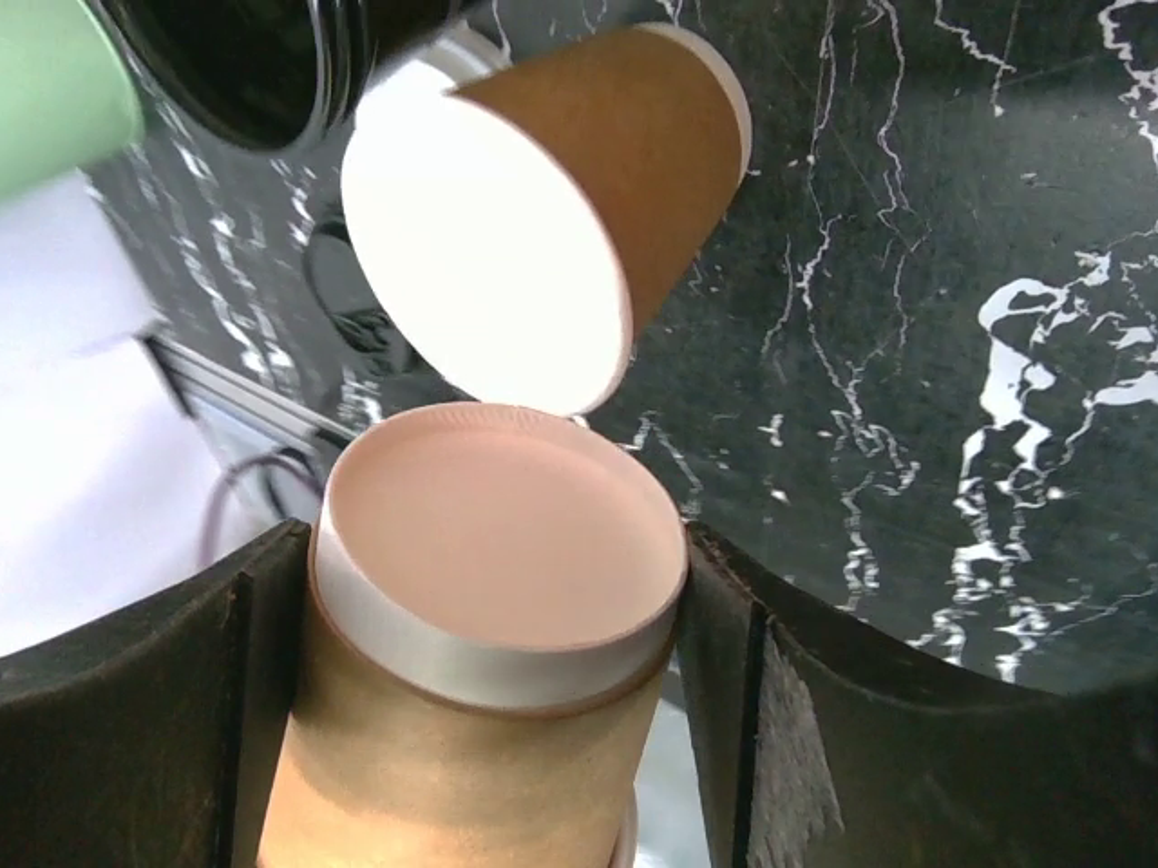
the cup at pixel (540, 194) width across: 70 mm
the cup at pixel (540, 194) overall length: 112 mm
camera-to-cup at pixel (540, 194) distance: 163 mm
